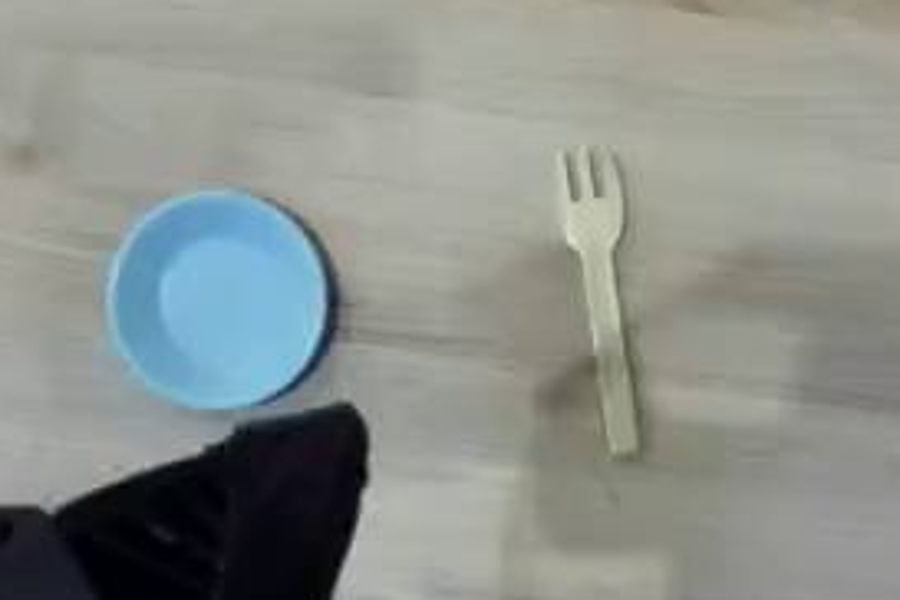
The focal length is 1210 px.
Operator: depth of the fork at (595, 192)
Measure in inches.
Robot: About 17.3 inches
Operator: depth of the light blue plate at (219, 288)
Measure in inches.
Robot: About 17.2 inches
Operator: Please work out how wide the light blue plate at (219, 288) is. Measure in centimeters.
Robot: About 7.9 centimeters
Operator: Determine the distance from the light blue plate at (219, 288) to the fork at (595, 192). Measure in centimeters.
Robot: About 14.1 centimeters
